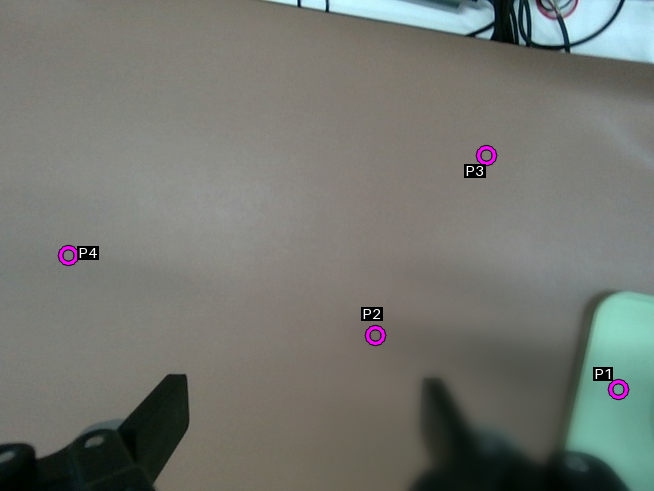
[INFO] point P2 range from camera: 47.6 centimeters
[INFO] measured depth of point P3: 46.5 centimeters
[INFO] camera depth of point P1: 46.2 centimeters
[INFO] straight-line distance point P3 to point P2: 25.0 centimeters
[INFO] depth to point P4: 49.1 centimeters
